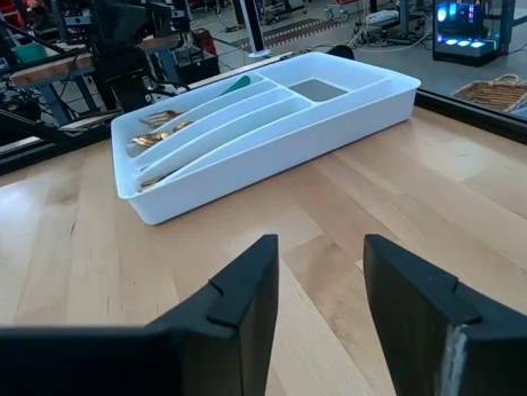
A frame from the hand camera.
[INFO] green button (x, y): No green button in view
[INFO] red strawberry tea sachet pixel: Not in this picture
[INFO] the tray at (269, 145) distance from fingertips: 322 mm
